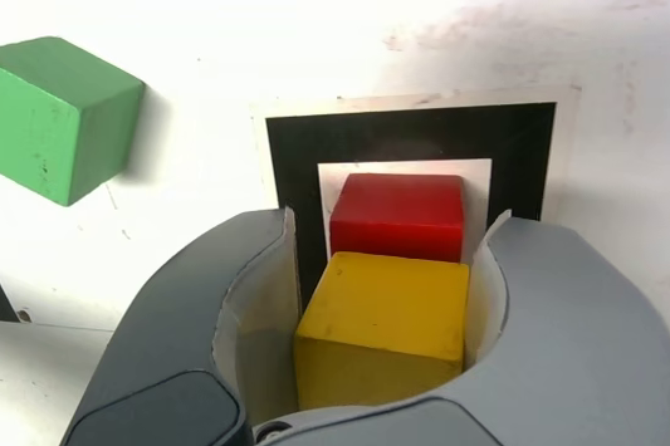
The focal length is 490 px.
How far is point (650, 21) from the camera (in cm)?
13.7
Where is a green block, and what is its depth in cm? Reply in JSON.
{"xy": [54, 108], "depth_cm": 15.8}
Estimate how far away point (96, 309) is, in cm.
26.1
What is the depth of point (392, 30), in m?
0.156
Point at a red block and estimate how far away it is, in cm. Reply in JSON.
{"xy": [399, 215], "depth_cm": 15.1}
